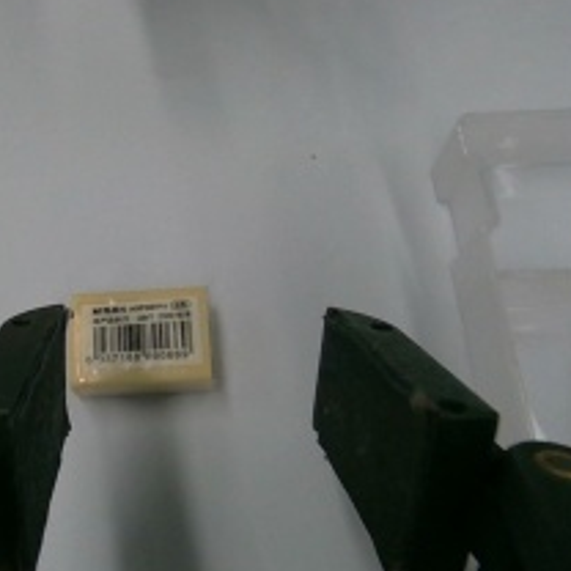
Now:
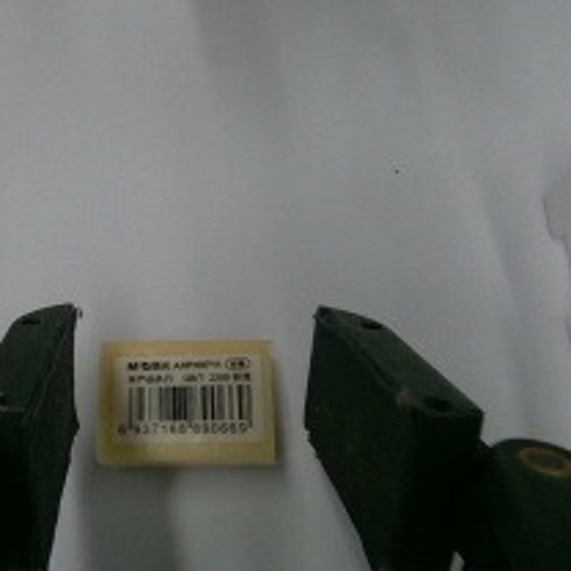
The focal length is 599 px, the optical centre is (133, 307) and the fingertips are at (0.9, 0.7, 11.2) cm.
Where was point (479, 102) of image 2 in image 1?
[376, 97]
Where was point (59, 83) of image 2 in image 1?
[35, 96]
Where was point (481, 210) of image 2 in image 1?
[382, 183]
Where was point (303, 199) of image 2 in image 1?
[237, 181]
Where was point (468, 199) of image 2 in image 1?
[370, 175]
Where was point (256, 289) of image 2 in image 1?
[200, 253]
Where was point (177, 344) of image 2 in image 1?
[132, 292]
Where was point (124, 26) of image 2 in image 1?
[88, 46]
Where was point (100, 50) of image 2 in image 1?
[68, 68]
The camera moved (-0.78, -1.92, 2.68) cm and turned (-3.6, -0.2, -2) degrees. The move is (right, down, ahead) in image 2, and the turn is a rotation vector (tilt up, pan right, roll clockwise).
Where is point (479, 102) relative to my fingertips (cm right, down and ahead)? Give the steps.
Same point in image 1: (376, 97)
Lens distortion: small
Without the rotation = (376, 97) rotated by (3.6, 0.2, 2) degrees = (392, 62)
Shift in x = 392 − 479 = -87 px
Pixels from centre = 392 − 133 = 259 px
Depth = (focal length × move right − pixels from centre × move ahead) / shift = (599 × (-0.78) − 259 × 2.68) / (-87) = (-467.22 − 694.12) / (-87) = -1161.34 / (-87) = 13.3 cm
Right of the camera = (x − centre x) × depth / focal length = (479 − 133) × 13.3 / 599 = 7.7 cm
Down from the camera = (y − centre y) × depth / focal length = (102 − 307) × 13.3 / 599 = -4.6 cm
Offset = (right, down, depth) − fingertips = (7.7, -4.6, 13.3) − (0.9, 0.7, 11.2) = (6.8, -5.3, 2.1) cm
Between the fingers? no
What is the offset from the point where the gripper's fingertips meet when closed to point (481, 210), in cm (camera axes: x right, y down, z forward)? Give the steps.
Same point in image 1: (382, 183)
Lens distortion: small
Without the rotation = (382, 183) rotated by (3.6, 0.2, 2) degrees = (393, 152)
Shift in x = 393 − 481 = -88 px
Pixels from centre = 393 − 133 = 260 px
Depth = (focal length × move right − pixels from centre × move ahead) / shift = (599 × (-0.78) − 260 × 2.68) / (-88) = (-467.22 − 696.8) / (-88) = -1164.02 / (-88) = 13.2 cm
Right of the camera = (x − centre x) × depth / focal length = (481 − 133) × 13.2 / 599 = 7.7 cm
Down from the camera = (y − centre y) × depth / focal length = (210 − 307) × 13.2 / 599 = -2.1 cm
Offset = (right, down, depth) − fingertips = (7.7, -2.1, 13.2) − (0.9, 0.7, 11.2) = (6.8, -2.8, 2.0) cm
Between the fingers? no
